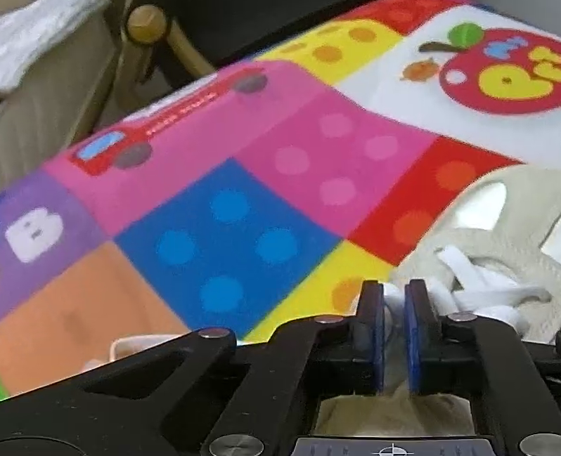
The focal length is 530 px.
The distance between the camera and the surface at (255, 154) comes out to 33.3 cm.
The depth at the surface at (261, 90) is 36.8 cm.
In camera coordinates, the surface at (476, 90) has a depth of 33.0 cm.
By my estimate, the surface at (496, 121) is 30.6 cm from the camera.
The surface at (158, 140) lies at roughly 34.3 cm from the camera.
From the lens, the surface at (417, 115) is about 33.3 cm away.
